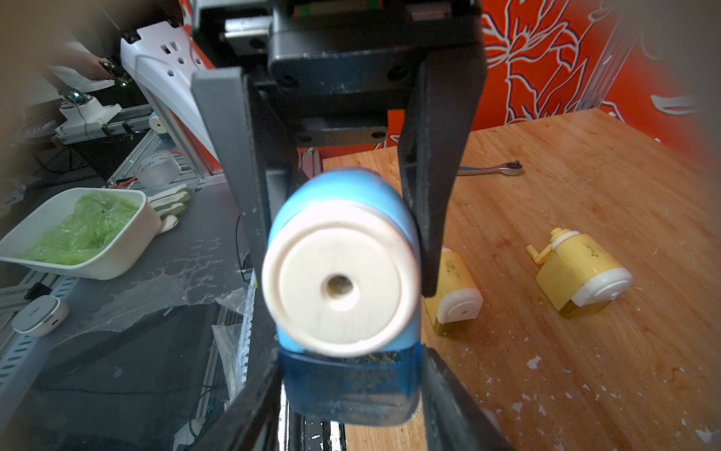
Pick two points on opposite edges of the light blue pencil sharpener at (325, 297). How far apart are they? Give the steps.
Real size: about 4.6 cm
Endpoints: (264, 298), (419, 296)
Size in the image = sqrt((419 - 264)^2 + (298 - 296)^2) = 155 px
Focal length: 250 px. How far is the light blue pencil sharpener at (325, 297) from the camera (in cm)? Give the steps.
Depth = focal length * real size / size in the image = 250 * 4.6 / 155 = 7.4 cm
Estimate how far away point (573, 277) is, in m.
0.296
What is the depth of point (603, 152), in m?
0.535
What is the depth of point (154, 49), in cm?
22.8
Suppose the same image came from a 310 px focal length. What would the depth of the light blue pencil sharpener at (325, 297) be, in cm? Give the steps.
Depth = focal length * real size / size in the image = 310 * 4.6 / 155 = 9.2 cm
